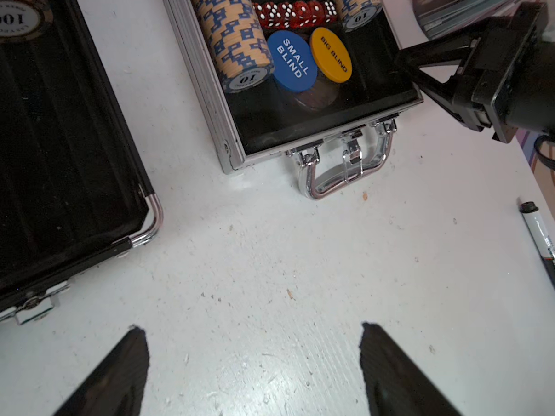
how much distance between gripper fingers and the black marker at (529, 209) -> Approximately 44 centimeters.
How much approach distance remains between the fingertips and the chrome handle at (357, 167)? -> Approximately 17 centimeters.
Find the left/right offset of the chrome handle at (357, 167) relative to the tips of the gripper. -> Right by 9 centimeters.
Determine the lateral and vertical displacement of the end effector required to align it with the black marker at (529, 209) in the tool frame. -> Right by 34 centimeters and down by 12 centimeters.
